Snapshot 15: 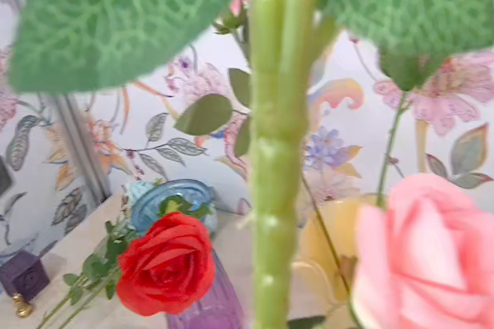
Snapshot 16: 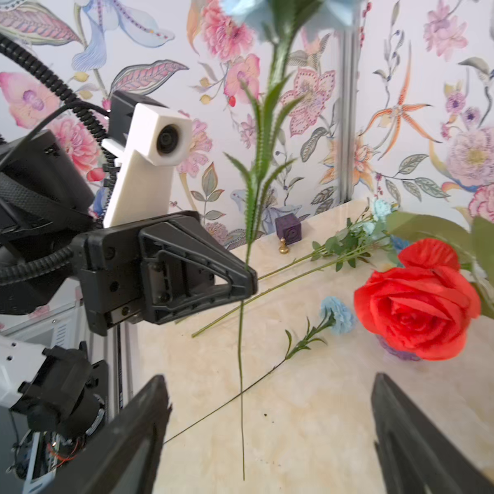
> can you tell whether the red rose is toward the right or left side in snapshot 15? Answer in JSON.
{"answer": "left"}
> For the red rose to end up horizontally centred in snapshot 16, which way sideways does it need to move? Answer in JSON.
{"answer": "left"}
